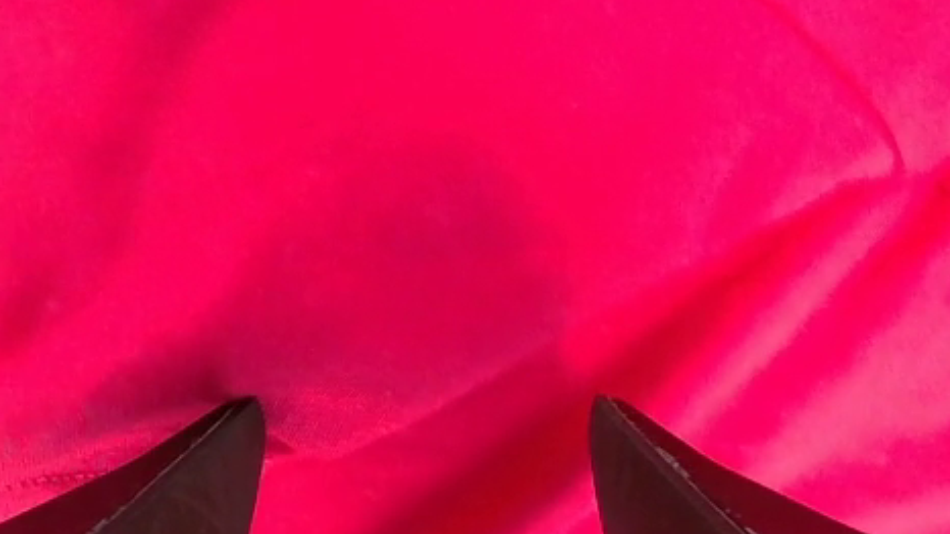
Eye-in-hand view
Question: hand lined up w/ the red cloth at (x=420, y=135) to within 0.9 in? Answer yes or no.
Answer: No

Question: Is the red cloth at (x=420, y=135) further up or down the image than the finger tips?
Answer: In the image, the red cloth at (x=420, y=135) appears further up.

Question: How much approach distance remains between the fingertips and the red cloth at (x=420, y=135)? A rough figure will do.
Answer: The red cloth at (x=420, y=135): 4 cm.

